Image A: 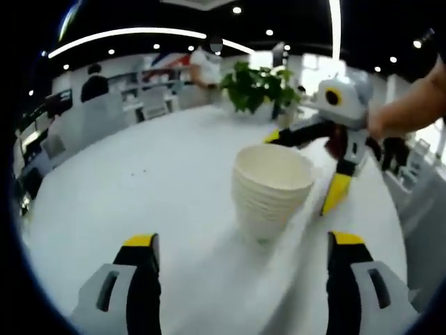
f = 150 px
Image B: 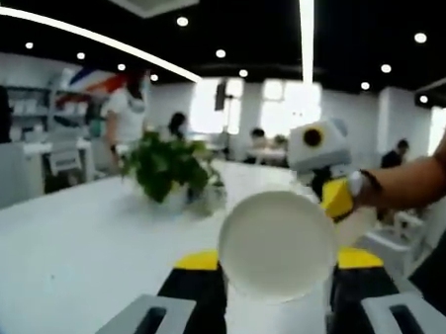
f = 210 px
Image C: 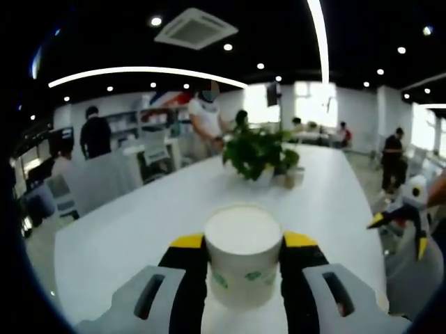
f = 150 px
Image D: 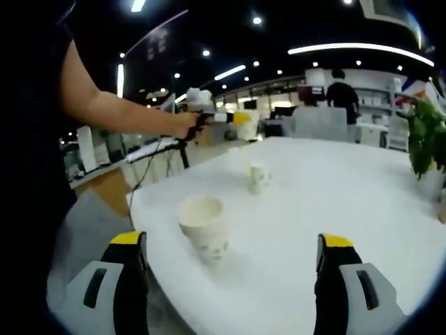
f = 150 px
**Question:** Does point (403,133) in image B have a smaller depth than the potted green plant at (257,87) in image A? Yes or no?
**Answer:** no

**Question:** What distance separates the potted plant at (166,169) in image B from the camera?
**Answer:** 0.712m

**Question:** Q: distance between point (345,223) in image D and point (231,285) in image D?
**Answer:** 0.259m

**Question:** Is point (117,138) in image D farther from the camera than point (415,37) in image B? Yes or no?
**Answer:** yes

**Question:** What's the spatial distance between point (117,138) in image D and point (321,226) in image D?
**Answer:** 6.904m

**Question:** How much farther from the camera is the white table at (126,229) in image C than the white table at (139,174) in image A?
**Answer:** 0.125m

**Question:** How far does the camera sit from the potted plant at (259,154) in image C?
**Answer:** 0.595m

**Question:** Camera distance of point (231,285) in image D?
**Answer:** 0.172m

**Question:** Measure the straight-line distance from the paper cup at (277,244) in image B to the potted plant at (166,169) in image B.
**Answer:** 0.661m

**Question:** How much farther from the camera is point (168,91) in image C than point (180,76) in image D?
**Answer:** 0.628m

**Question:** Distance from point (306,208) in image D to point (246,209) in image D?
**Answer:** 0.152m

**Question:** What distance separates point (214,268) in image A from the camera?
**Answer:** 0.146m

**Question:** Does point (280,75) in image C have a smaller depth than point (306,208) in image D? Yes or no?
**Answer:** no

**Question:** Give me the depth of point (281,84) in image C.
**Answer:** 4.817m

